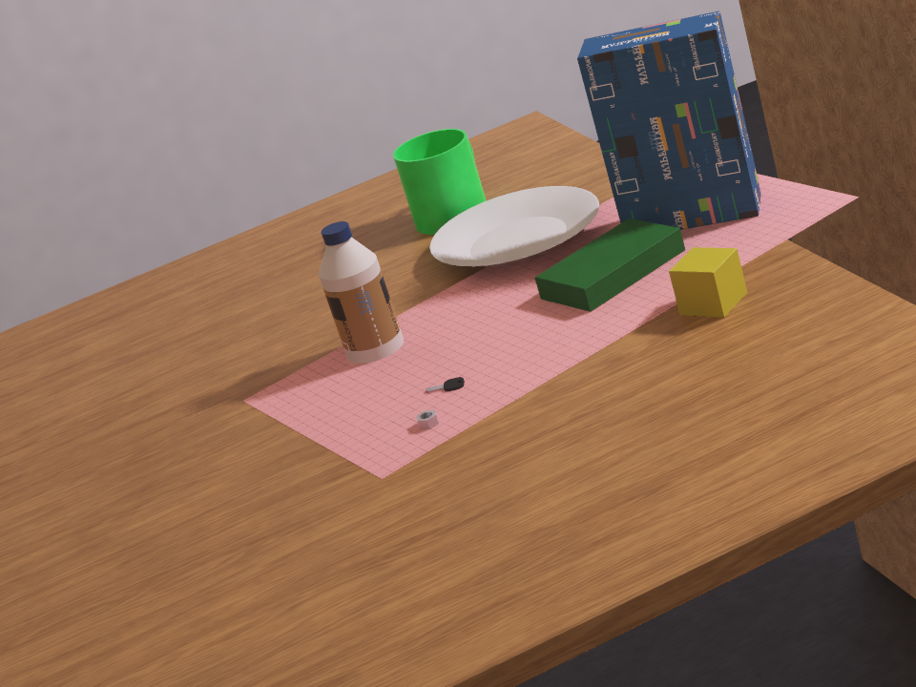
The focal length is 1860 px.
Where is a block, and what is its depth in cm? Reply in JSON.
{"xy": [708, 281], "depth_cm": 182.4}
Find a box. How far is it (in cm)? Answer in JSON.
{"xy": [610, 264], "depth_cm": 195.3}
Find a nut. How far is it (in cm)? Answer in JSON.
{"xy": [427, 420], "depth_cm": 179.6}
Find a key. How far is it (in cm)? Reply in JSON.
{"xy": [447, 385], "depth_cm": 186.5}
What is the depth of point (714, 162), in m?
2.00
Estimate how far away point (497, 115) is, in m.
4.90
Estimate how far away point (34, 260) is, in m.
4.68
